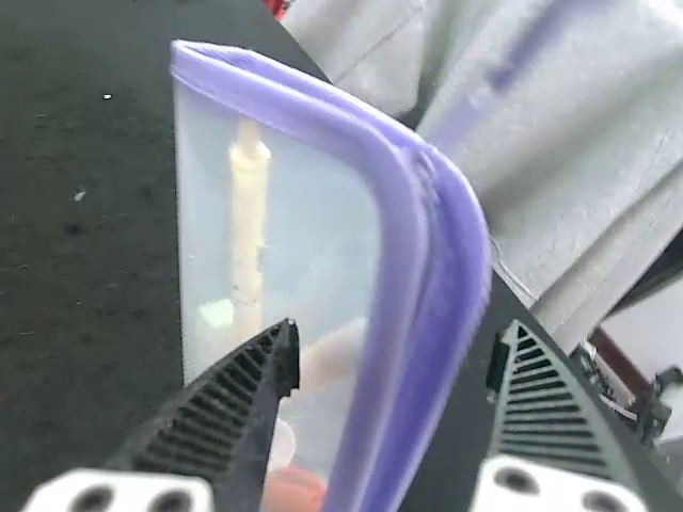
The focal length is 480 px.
> Estimate the true distance between point [337, 26] and point [69, 236].
0.420 meters
> What's the camera depth reading for point [483, 417]?
0.377 meters
> Tell me if point [628, 60] is nearer to the camera than 0.8 meters. Yes or no?
yes
